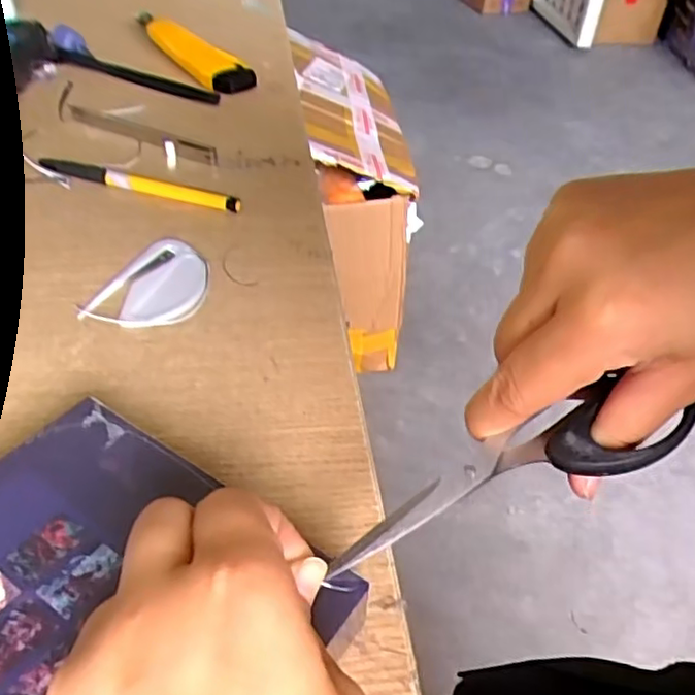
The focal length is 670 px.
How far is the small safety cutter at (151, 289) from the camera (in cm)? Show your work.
Opposite edges: (104, 322), (189, 244)
Actual span across the view ≈ 6.0 cm
Span in pixels = √((189 − 104)² + (322 − 244)²) = 115 px
Distance from the camera = focal length × actual span ÷ span in pixels = 670 × 6.0 ÷ 115 = 35.0 cm
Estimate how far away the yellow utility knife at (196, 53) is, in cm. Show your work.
Opposite edges: (136, 18), (254, 88)
Actual span across the view ≈ 11.7 cm
Span in pixels = √((254 − 136)² + (88 − 18)²) = 137 px
Distance from the camera = focal length × actual span ÷ span in pixels = 670 × 11.7 ÷ 137 = 57.2 cm
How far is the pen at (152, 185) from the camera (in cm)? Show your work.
Opposite edges: (38, 162), (241, 206)
Actual span across the view ≈ 12.8 cm
Span in pixels = √((241 − 38)² + (206 − 162)²) = 208 px
Distance from the camera = focal length × actual span ÷ span in pixels = 670 × 12.8 ÷ 208 = 41.2 cm
